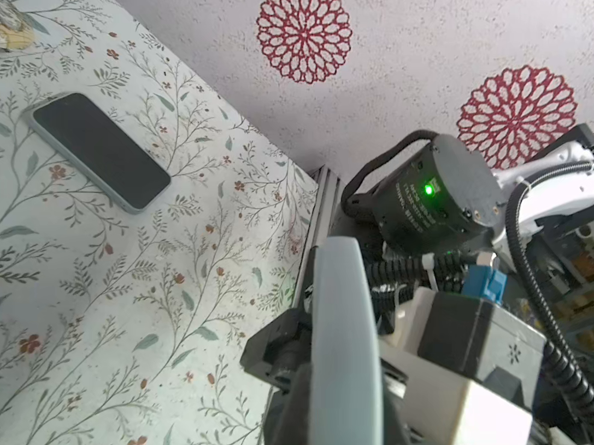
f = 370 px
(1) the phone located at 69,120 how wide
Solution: About 7.2 cm, judging by the image.
